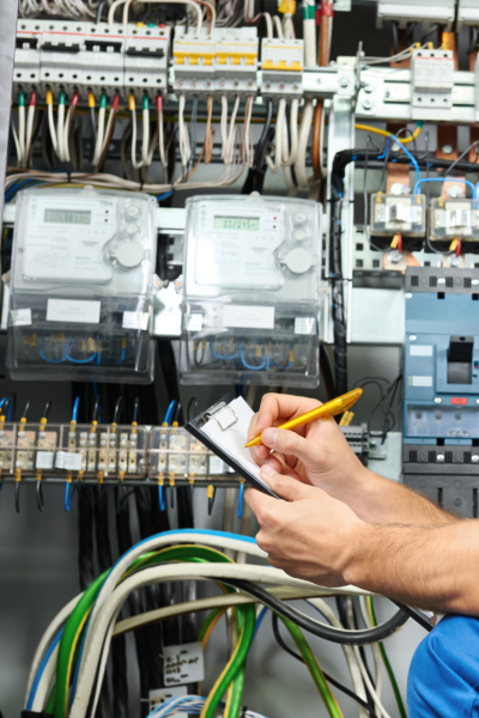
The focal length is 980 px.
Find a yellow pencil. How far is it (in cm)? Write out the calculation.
Pixel: (317, 413)
Edge pixels: (244, 446), (362, 393)
Size in pixels = sqrt((362 - 244)^2 + (446 - 393)^2) = 129 px
Actual size: about 13.6 cm
Distance = focal length * actual size / size in pixels = 980 * 13.6 / 129 = 103.3 cm
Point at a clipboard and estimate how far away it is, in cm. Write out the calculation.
Pixel: (219, 429)
Edge pixels: (210, 407), (276, 498)
Size in pixels = sqrt((276 - 210)^2 + (498 - 407)^2) = 112 px
Actual size: about 11.9 cm
Distance = focal length * actual size / size in pixels = 980 * 11.9 / 112 = 104.1 cm
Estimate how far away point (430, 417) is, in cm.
137.0
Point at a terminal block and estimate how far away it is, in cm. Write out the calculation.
Pixel: (181, 456)
Edge pixels: (150, 445), (230, 473)
Size in pixels = sqrt((230 - 150)^2 + (473 - 445)^2) = 85 px
Actual size: about 11.9 cm
Distance = focal length * actual size / size in pixels = 980 * 11.9 / 85 = 137.2 cm
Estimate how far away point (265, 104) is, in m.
1.483
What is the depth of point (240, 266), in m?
1.396
